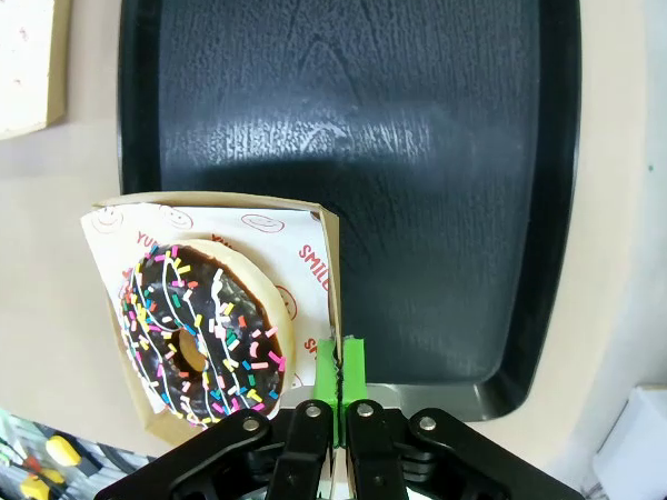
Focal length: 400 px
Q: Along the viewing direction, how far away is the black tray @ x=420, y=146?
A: 24.1 cm
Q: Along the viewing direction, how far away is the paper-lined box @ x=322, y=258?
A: 14.6 cm
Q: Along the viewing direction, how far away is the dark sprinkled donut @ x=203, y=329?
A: 15.0 cm
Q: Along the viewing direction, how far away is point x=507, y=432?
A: 31.3 cm
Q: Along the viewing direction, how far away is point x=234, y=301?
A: 14.3 cm
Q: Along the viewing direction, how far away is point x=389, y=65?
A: 22.7 cm
